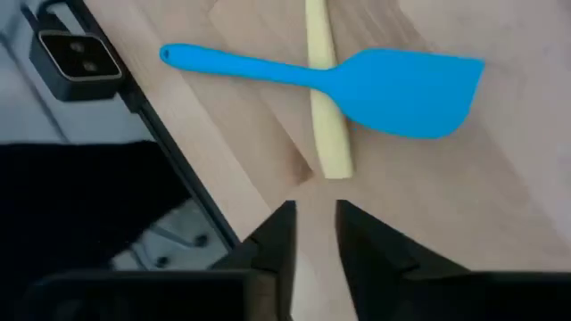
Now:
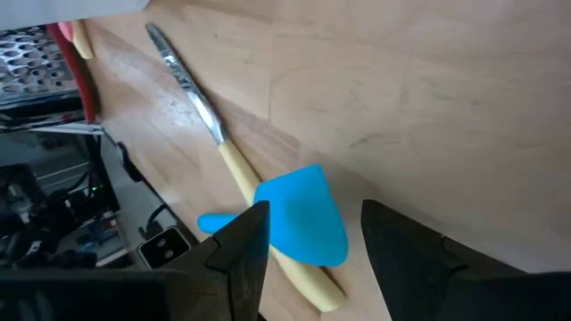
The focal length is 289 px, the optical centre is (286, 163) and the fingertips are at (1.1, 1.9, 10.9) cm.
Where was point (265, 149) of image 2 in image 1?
[366, 19]
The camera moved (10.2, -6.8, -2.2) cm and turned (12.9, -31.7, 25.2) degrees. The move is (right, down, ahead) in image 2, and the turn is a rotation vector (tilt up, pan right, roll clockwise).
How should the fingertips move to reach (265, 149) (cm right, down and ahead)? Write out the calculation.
Same point in image 1: (366, 19)
Lens distortion: small
Without the rotation = (366, 19) rotated by (-12.9, 31.7, -25.2) degrees = (484, 3)
Shift in x = 484 - 265 = 219 px
Pixels from centre = 484 - 286 = 198 px
Depth = (focal length * move right - pixels from centre * move ahead) / shift = (289 * 10.2 - 198 * (-2.2)) / 219 = (2947.8 - (-435.6)) / 219 = 3383.4 / 219 = 15.4 cm
Right of the camera = (x - centre x) * depth / focal length = (265 - 286) * 15.4 / 289 = -1.1 cm
Down from the camera = (y - centre y) * depth / focal length = (149 - 163) * 15.4 / 289 = -0.7 cm
From the fingertips = (right, down, depth) - fingertips = (-1.1, -0.7, 15.4) - (1.1, 1.9, 10.9) = (-2.2, -2.6, 4.5) cm
Between the fingers? no
